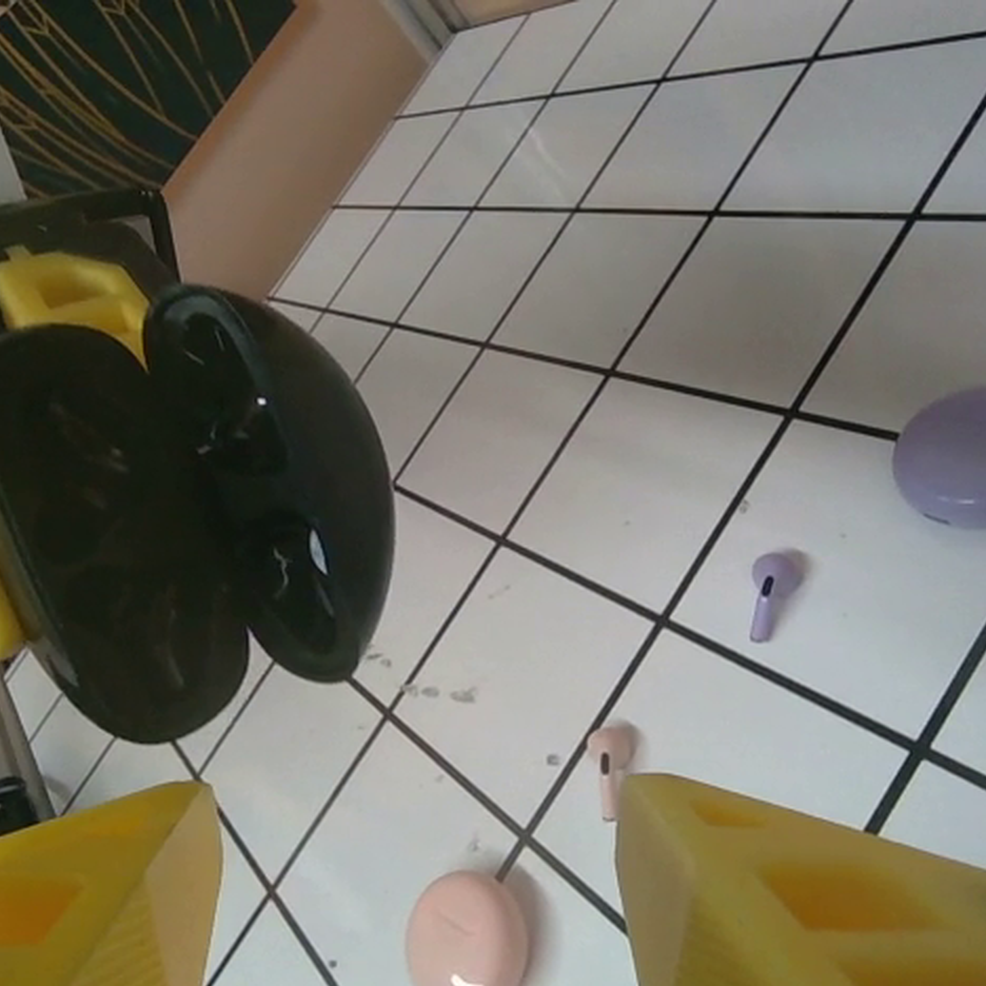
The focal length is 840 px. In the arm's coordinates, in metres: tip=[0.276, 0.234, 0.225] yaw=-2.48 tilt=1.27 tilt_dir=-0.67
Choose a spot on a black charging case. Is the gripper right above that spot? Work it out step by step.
Black charging case: pixel (169, 527)
Spot straight below the gripper: below the picture
Error right in the picture: about -0.009 m
Error up in the picture: about 0.025 m
Picture right, in the arm's axes = (cos(yaw), sin(yaw)) = (cos(-2.48), sin(-2.48)) = (-0.789, -0.614)
Picture up, in the arm's axes = (-sin(yaw), cos(yaw)) = (0.614, -0.789)
Move = error right * picture right + error up * picture up = -0.009 * (-0.789, -0.614) + 0.025 * (0.614, -0.789) = (0.022, -0.014) m
New position = tip + move = (0.276, 0.234) + (0.022, -0.014) = (0.298, 0.220) m
Length of the move = sqrt(0.022^2 + (-0.014)^2) = 0.026 m
Lined up (within 0.02 m)? 0.026 >= 0.02, so no
